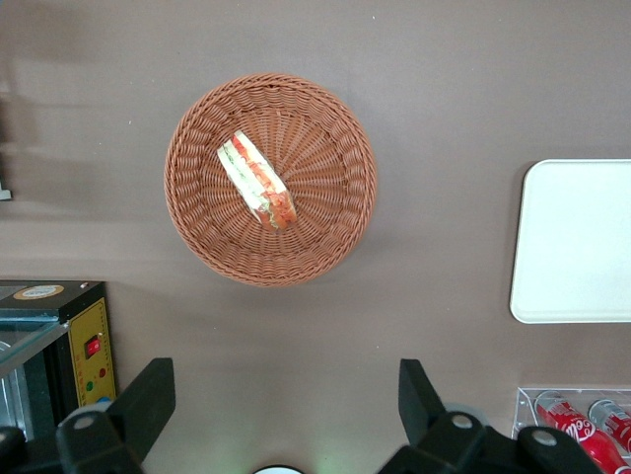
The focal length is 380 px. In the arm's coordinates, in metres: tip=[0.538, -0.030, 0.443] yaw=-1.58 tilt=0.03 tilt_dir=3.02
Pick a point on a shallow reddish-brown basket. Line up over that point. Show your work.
Shallow reddish-brown basket: at (312, 138)
Going straight down, the gripper lands at: (309, 222)
Gap right in the picture ≈ 0.006 m
Gap up in the picture ≈ 0.123 m
Picture right, in the arm's axes = (cos(yaw), sin(yaw)) = (cos(-1.58), sin(-1.58)) = (-0.009, -1.000)
Picture up, in the arm's axes = (-sin(yaw), cos(yaw)) = (1.000, -0.009)
Move = gap right × picture right + gap up × picture up = 0.006 × (-0.009, -1.000) + 0.123 × (1.000, -0.009) = (0.123, -0.007) m
Goal = tip + move = (0.538, -0.030) + (0.123, -0.007) = (0.661, -0.037) m
Length of the move = √(0.123² + (-0.007)²) = 0.123 m
Lined up before the move (within 0.02 m)? 0.123 ≥ 0.02, so no
